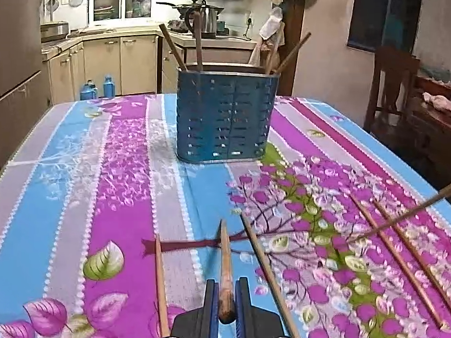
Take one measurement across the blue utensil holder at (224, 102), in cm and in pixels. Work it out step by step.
True size ≈ 13.9 cm
Edges: (177, 112), (270, 116)
Apparent size = √((270 − 177)² + (116 − 112)²) = 93 px
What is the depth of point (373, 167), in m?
0.504
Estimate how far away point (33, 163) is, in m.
0.420
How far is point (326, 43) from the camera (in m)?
1.476
